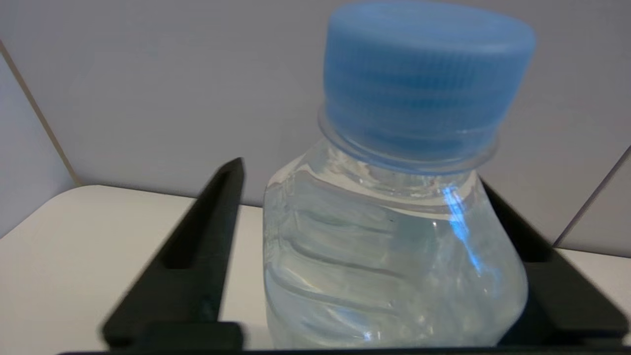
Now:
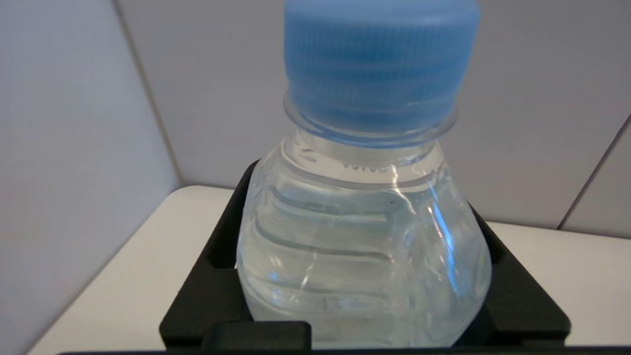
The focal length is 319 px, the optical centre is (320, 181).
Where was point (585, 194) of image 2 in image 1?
[590, 206]
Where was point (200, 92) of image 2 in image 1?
[87, 54]
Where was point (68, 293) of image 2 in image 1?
out of view
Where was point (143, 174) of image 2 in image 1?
[5, 168]
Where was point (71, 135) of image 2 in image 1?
out of view
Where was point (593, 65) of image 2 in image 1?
out of view
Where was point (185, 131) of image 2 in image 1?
[74, 110]
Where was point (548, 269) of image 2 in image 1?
hidden
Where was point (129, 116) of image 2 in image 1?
out of view
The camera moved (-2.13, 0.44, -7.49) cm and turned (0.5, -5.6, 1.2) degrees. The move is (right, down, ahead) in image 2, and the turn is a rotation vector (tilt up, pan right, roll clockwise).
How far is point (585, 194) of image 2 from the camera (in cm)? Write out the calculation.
Match in image 1: (590, 206)
Lens distortion: small
Without the rotation = (590, 206) rotated by (-0.5, 5.6, -1.2) degrees = (649, 205)
Disparity in x = 649 - 585 = 64 px
Pixels from centre = 649 - 320 = 329 px
Depth = (focal length * move right - pixels from centre * move ahead) / disparity = (319 * (-2.13) - 329 * (-7.49)) / 64 = (-679.47 - (-2464.21)) / 64 = 1784.74 / 64 = 27.9 cm
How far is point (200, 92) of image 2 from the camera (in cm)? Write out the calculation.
Match in image 1: (87, 54)
Lens distortion: small
Without the rotation = (87, 54) rotated by (-0.5, 5.6, -1.2) degrees = (130, 69)
Disparity in x = 130 - 200 = -70 px
Pixels from centre = 130 - 320 = -190 px
Depth = (focal length * move right - pixels from centre * move ahead) / disparity = (319 * (-2.13) - (-190) * (-7.49)) / (-70) = (-679.47 - 1423.1) / (-70) = -2102.57 / (-70) = 30.0 cm
